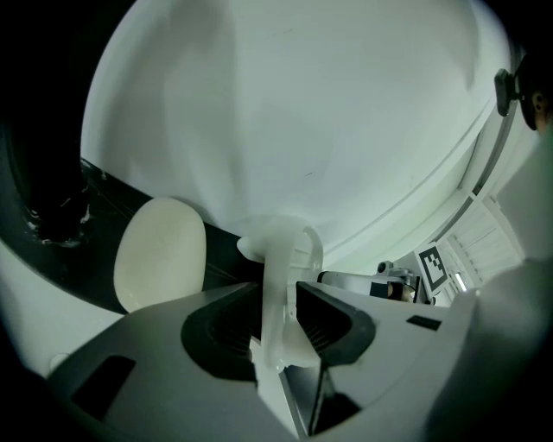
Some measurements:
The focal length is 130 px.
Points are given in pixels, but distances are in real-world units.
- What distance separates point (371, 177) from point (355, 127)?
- Around 0.077 m, point to point.
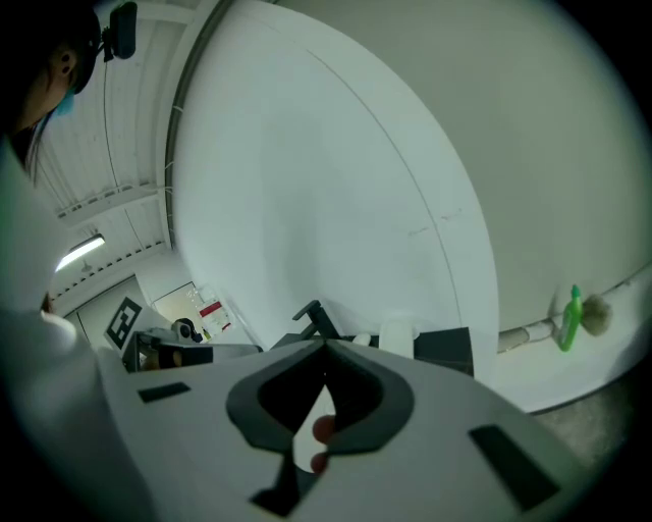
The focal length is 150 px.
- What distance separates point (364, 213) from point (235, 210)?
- Around 0.566 m, point to point.
